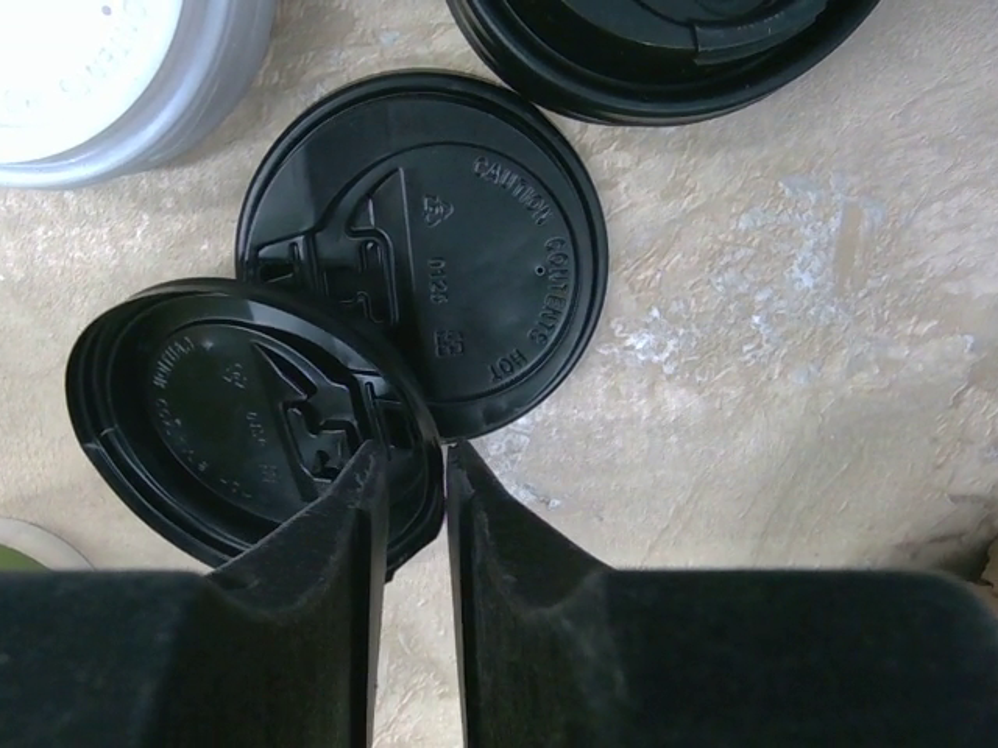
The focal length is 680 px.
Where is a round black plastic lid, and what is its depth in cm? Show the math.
Pixel: (423, 217)
Edges: (296, 122), (585, 347)
Size in the image = √((585 - 296)² + (347 - 122)²) = 366 px
Physical size ≈ 8.2 cm
Distance from the camera = focal length × physical size / size in the image = 680 × 8.2 / 366 = 15.2 cm
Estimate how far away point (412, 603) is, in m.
0.203
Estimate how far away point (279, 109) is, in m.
0.156
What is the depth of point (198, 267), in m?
0.169
